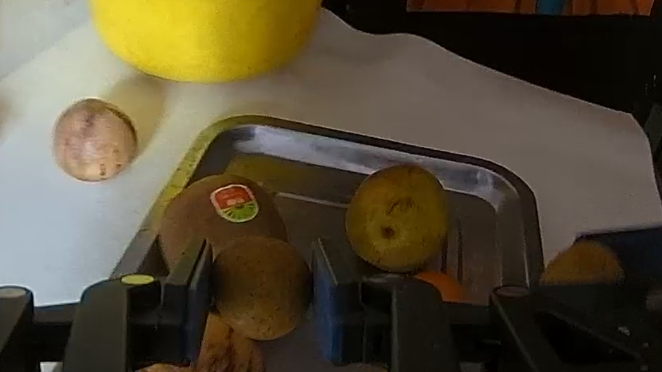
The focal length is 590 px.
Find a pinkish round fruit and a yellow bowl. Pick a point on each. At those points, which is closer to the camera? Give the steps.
Pinkish round fruit: pixel (93, 139), depth ≈ 31.5 cm
Yellow bowl: pixel (208, 25), depth ≈ 36.6 cm
Compare the depths: 31.5 < 36.6
Closer: pinkish round fruit
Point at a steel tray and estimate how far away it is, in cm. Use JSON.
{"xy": [511, 189], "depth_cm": 33.1}
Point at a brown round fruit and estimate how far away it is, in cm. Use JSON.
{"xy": [261, 297], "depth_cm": 13.6}
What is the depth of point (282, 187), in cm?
34.3
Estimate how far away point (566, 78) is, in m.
0.99
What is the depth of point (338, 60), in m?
0.47
